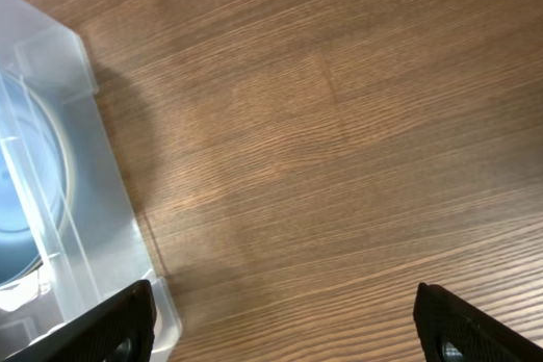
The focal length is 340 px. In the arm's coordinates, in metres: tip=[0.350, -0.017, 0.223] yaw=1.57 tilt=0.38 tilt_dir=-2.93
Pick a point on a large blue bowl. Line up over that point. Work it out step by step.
Large blue bowl: pixel (1, 256)
Where the gripper would land: (315, 196)
Error right in the image ≈ -0.306 m
Error up in the image ≈ -0.060 m
Image right, in the arm's axes = (cos(yaw), sin(yaw)) = (cos(1.57), sin(1.57)) = (0.001, 1.000)
Image up, in the arm's axes = (-sin(yaw), cos(yaw)) = (-1.000, 0.001)
Move = error right × image right + error up × image up = -0.306 × (0.001, 1.000) + (-0.060) × (-1.000, 0.001) = (0.060, -0.306) m
Target = tip + move = (0.350, -0.017) + (0.060, -0.306) = (0.410, -0.323) m
Distance to move = √(0.060² + (-0.306)²) = 0.312 m
Lined up already (within 0.02 m)? 0.312 ≥ 0.02, so no
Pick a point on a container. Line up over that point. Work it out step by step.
Container: pixel (27, 59)
Where the gripper would land: (315, 196)
Error right in the image ≈ -0.227 m
Error up in the image ≈ 0.115 m
Image right, in the arm's axes = (cos(yaw), sin(yaw)) = (cos(1.57), sin(1.57)) = (0.001, 1.000)
Image up, in the arm's axes = (-sin(yaw), cos(yaw)) = (-1.000, 0.001)
Move = error right × image right + error up × image up = -0.227 × (0.001, 1.000) + 0.115 × (-1.000, 0.001) = (-0.115, -0.227) m
Target = tip + move = (0.350, -0.017) + (-0.115, -0.227) = (0.235, -0.244) m
Distance to move = √((-0.115)² + (-0.227)²) = 0.254 m
Lined up already (within 0.02 m)? 0.254 ≥ 0.02, so no
